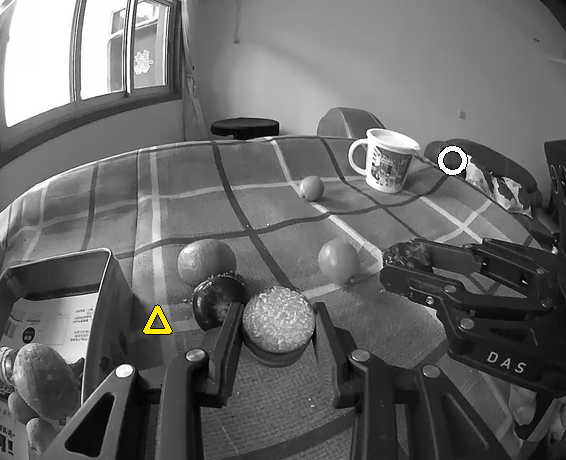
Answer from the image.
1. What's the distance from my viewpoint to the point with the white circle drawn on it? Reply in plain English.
The point with the white circle drawn on it sits about 1.856 m away.
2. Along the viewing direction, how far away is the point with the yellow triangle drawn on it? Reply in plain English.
Maybe 0.156 m.
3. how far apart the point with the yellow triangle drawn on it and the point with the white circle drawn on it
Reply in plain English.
~2.559 m
